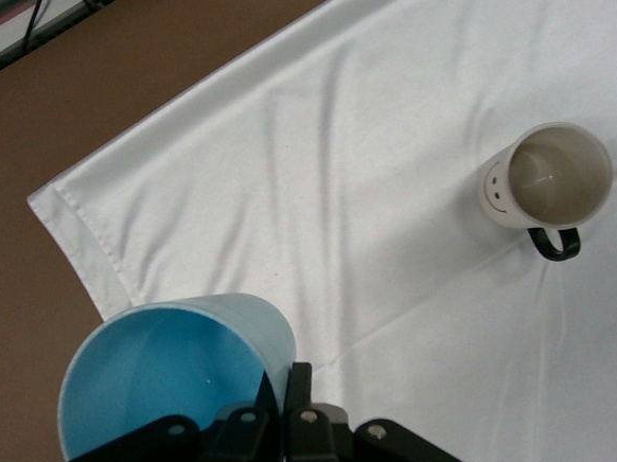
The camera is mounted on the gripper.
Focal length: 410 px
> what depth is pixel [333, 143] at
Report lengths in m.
0.46 metres
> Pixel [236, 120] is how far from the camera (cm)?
47 centimetres
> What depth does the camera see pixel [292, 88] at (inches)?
18 inches
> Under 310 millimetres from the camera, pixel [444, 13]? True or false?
false
